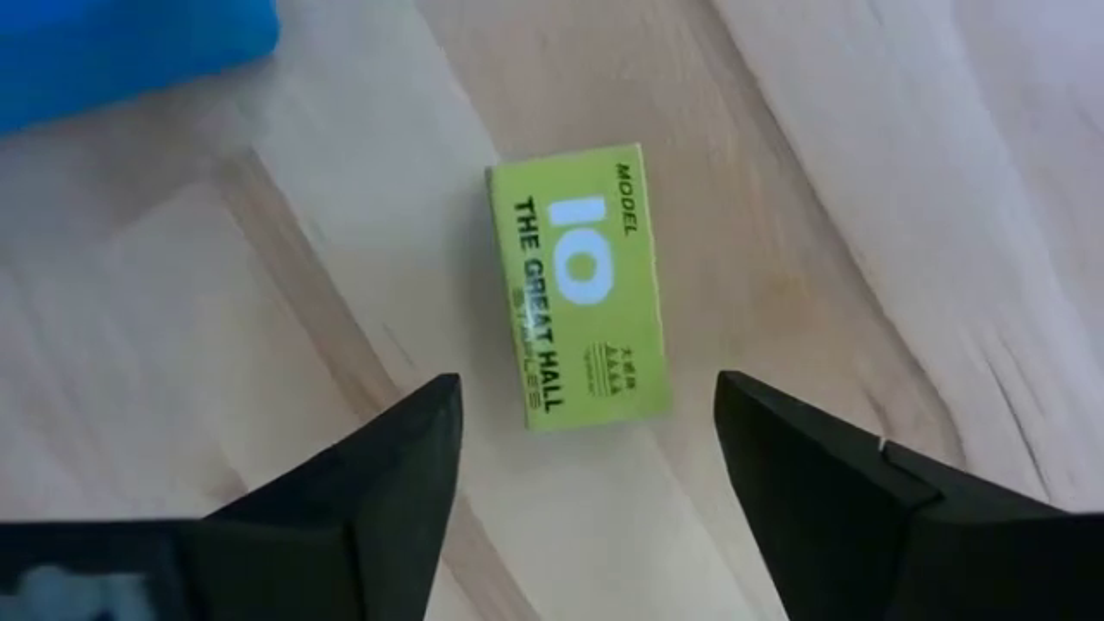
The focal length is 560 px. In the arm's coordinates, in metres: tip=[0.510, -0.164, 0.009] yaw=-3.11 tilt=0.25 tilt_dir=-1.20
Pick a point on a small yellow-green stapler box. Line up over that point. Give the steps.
Small yellow-green stapler box: at (578, 283)
Going straight down, the gripper lands at: (604, 400)
Gap right in the image ≈ -0.005 m
Gap up in the image ≈ 0.022 m
Image right, in the arm's axes = (cos(yaw), sin(yaw)) = (cos(-3.11), sin(-3.11)) = (-1.000, -0.032)
Image up, in the arm's axes = (-sin(yaw), cos(yaw)) = (0.032, -1.000)
Move = gap right × image right + gap up × image up = -0.005 × (-1.000, -0.032) + 0.022 × (0.032, -1.000) = (0.006, -0.022) m
New position = tip + move = (0.510, -0.164) + (0.006, -0.022) = (0.516, -0.186) m
Distance to move = √(0.006² + (-0.022)²) = 0.023 m
Lined up before moving (within 0.02 m)? 0.023 ≥ 0.02, so no
